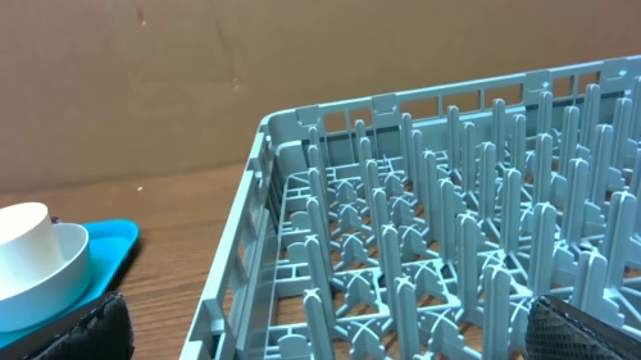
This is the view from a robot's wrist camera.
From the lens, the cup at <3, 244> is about 35cm away.
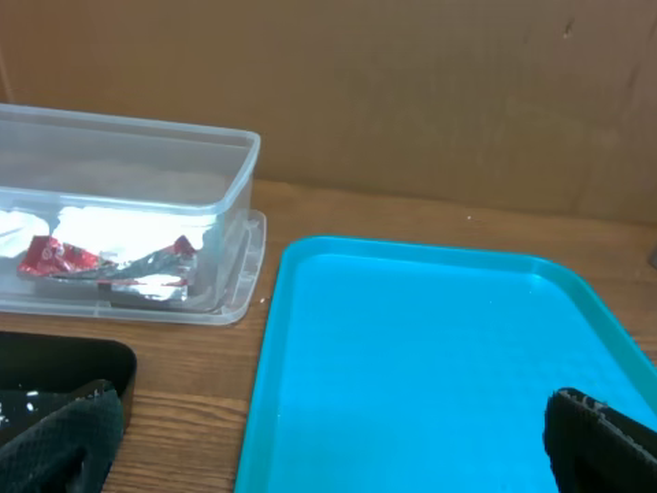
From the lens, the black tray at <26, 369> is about 28cm away.
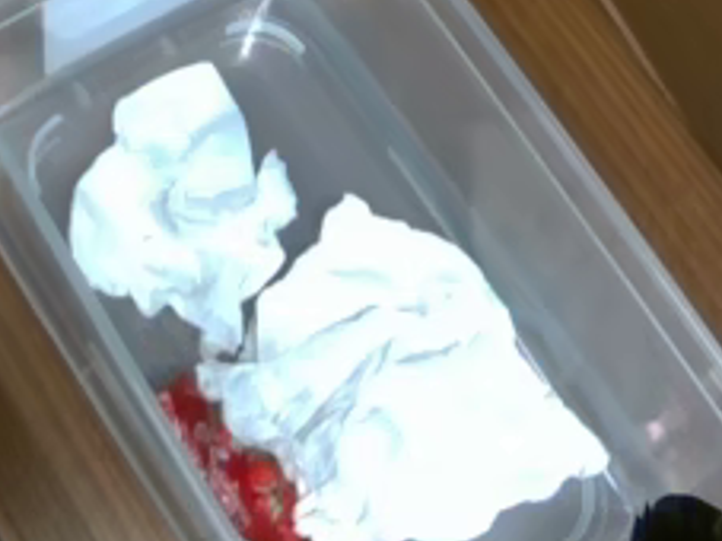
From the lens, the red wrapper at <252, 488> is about 42cm away.
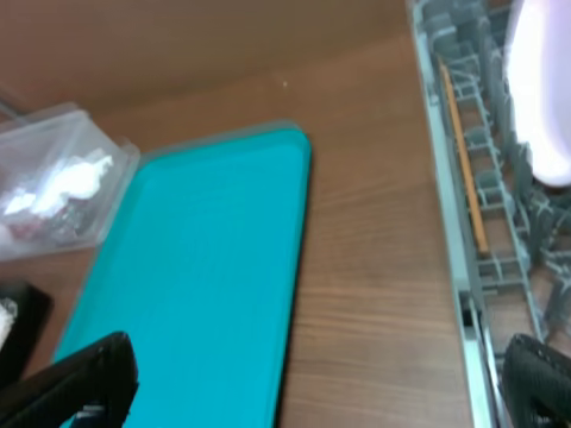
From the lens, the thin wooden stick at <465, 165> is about 35cm away.
